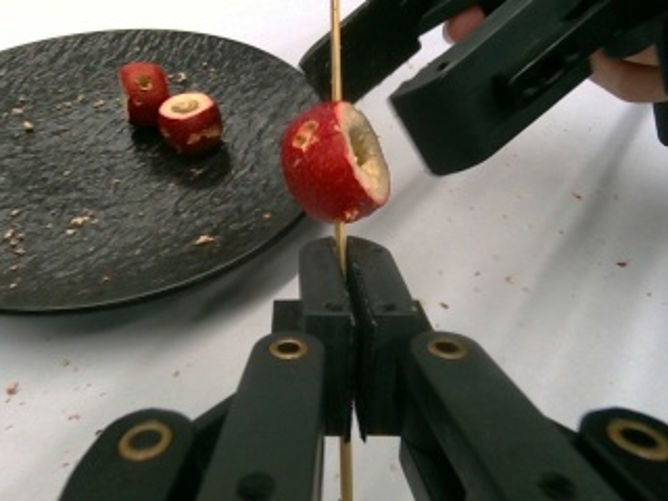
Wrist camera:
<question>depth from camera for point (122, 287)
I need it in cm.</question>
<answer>About 14.5 centimeters</answer>
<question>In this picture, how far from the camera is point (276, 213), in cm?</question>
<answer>About 17.7 centimeters</answer>
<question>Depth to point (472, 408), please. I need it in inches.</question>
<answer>About 2.3 inches</answer>
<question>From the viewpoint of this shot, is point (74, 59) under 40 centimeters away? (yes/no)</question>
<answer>Yes</answer>
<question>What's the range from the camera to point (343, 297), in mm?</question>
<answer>About 83 millimeters</answer>
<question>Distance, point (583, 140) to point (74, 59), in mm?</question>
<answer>About 297 millimeters</answer>
